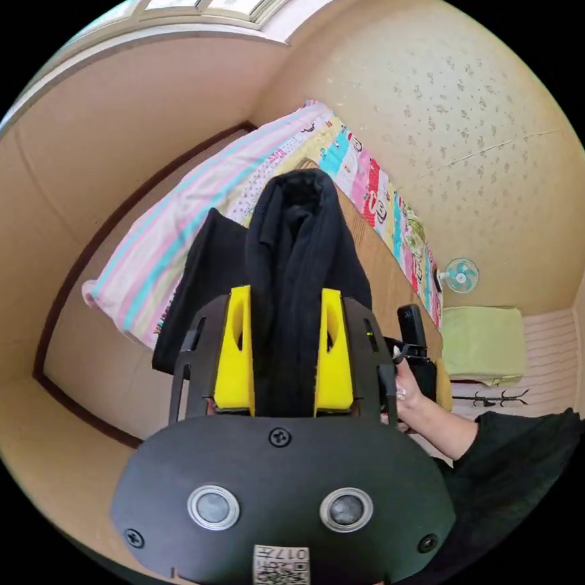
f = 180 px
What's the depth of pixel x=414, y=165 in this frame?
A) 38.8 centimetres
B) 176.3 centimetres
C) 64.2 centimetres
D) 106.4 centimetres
D) 106.4 centimetres
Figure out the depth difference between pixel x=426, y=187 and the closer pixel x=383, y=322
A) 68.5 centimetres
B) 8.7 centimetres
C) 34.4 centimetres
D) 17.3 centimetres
C) 34.4 centimetres
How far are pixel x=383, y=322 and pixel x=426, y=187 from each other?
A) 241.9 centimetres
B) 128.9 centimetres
B) 128.9 centimetres
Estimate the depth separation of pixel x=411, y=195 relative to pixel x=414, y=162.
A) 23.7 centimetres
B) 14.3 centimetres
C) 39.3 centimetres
A) 23.7 centimetres
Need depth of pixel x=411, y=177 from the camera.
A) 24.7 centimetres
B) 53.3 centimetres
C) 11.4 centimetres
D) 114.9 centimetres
D) 114.9 centimetres
